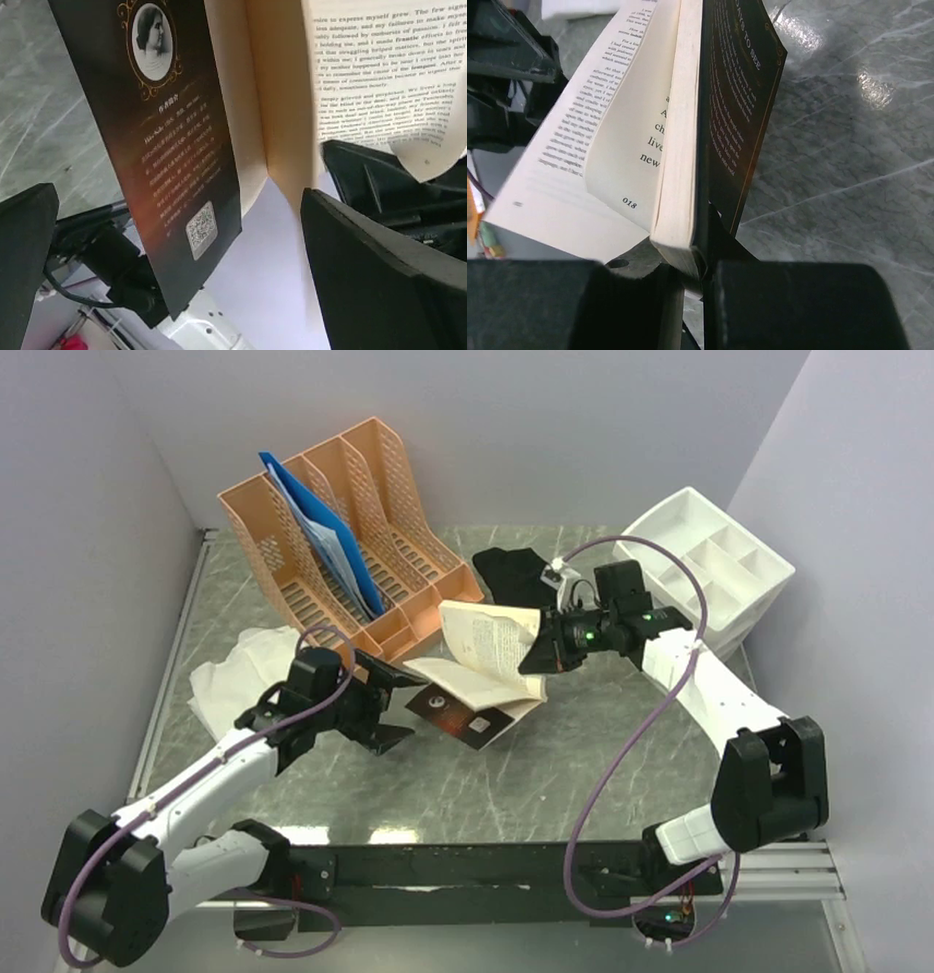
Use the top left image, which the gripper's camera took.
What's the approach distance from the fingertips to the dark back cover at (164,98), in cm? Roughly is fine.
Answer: 6 centimetres
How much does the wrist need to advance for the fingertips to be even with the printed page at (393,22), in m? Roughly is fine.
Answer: 0.10 metres
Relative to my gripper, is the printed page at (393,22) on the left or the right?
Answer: right
